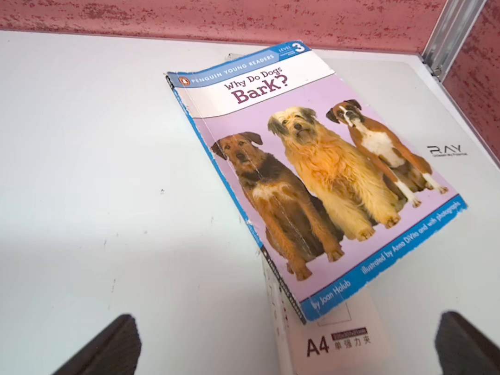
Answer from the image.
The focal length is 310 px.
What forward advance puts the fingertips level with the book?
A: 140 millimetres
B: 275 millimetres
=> A: 140 millimetres
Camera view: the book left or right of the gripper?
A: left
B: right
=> B: right
